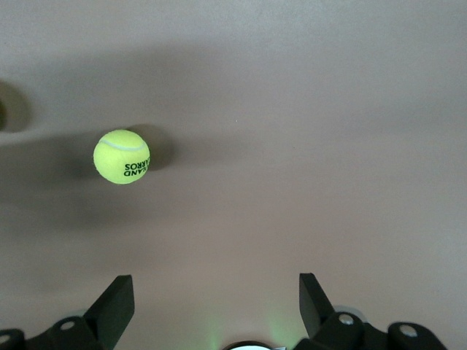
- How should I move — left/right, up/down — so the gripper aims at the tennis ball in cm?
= left: 12.5 / up: 6.7
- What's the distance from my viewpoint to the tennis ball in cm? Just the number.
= 33.8
